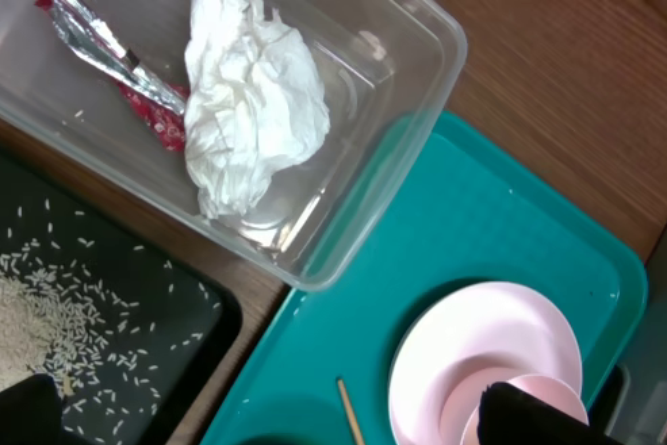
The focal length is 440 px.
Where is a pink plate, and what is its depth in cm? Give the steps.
Pixel: (494, 326)
Edges: (394, 435), (558, 309)
Apparent size = √((558 − 394)² + (435 − 309)²) = 207 px
Actual size ≈ 18.4 cm
Depth = focal length × actual size ÷ apparent size = 440 × 18.4 ÷ 207 = 39.1 cm
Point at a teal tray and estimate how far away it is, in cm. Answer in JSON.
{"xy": [479, 225], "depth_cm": 38.6}
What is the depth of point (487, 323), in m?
0.385
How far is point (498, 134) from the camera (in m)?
0.386
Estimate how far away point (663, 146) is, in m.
0.422
